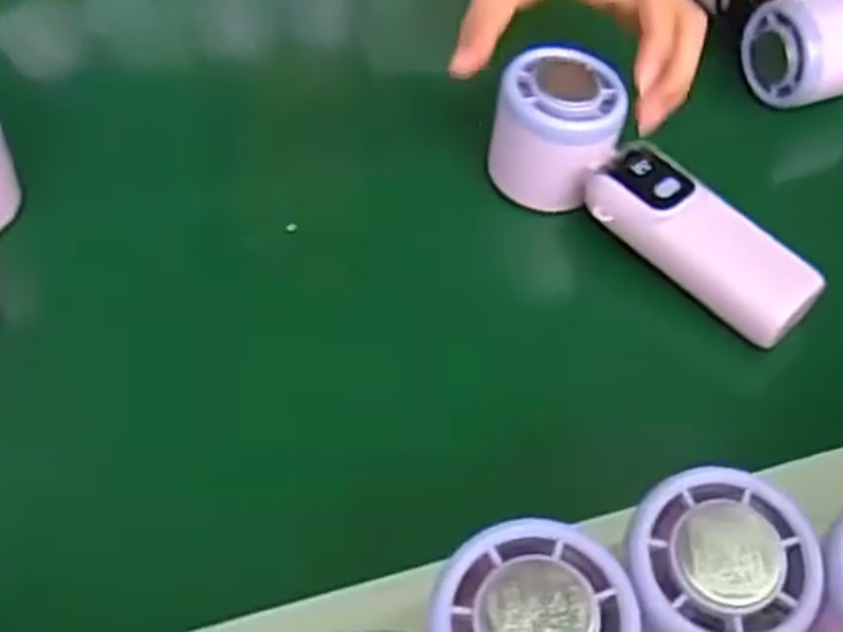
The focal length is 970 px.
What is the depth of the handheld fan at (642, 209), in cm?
42.0
